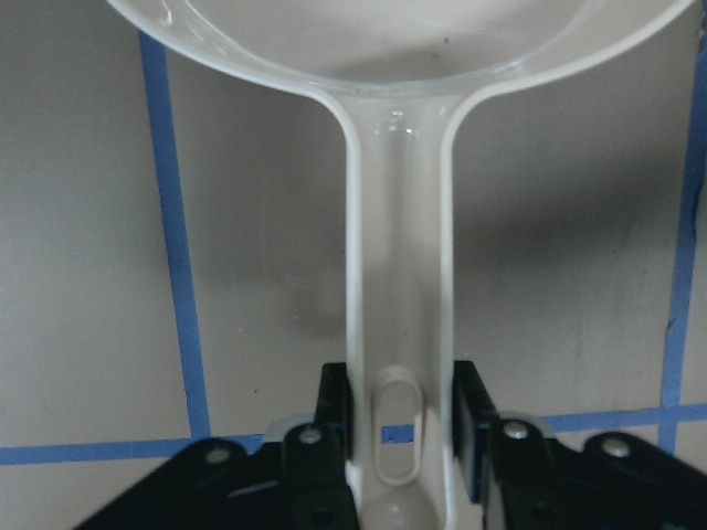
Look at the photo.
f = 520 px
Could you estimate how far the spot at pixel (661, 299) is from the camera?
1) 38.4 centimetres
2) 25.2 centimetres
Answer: 2) 25.2 centimetres
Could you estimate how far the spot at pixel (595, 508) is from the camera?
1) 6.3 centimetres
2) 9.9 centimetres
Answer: 2) 9.9 centimetres
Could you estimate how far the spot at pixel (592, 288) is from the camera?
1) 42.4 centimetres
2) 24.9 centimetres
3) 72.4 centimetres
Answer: 2) 24.9 centimetres
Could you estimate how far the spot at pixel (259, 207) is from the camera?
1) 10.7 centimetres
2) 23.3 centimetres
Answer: 2) 23.3 centimetres
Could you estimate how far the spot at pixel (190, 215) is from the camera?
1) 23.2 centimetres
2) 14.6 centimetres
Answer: 1) 23.2 centimetres
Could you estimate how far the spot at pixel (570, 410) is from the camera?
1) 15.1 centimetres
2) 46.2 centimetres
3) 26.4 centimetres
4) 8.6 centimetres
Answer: 3) 26.4 centimetres
